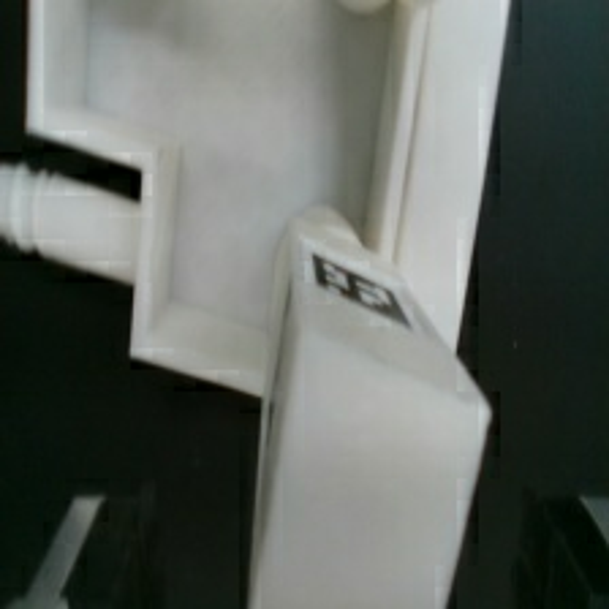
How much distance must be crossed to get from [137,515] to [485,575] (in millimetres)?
143

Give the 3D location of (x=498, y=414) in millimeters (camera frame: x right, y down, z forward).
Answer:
(71, 24, 161)

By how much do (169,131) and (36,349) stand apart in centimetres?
6.4

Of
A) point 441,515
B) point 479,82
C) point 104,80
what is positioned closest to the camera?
point 441,515

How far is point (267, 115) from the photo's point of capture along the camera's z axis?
140 millimetres

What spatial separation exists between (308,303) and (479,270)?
10.1 cm

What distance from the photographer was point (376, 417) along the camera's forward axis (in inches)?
2.48

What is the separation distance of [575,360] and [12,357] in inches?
7.92

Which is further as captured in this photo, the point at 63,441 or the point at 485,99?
the point at 63,441

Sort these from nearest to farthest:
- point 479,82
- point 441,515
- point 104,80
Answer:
1. point 441,515
2. point 479,82
3. point 104,80

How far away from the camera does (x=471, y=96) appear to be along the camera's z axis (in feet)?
0.377

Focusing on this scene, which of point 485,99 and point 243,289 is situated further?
point 243,289

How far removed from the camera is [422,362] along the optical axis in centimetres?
6.9

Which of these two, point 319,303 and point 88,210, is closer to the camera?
point 319,303

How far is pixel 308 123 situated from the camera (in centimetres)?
14.1

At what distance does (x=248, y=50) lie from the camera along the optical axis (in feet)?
0.450

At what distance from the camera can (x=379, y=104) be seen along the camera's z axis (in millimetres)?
141

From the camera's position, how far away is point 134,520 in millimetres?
75

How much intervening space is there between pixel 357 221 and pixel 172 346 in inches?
2.53

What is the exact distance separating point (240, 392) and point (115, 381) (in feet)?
0.143

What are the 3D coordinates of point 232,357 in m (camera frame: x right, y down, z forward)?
(-0.023, 0.010, 0.129)

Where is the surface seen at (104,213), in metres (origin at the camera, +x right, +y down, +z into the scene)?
(-0.060, -0.014, 0.127)

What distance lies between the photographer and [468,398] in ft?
0.213
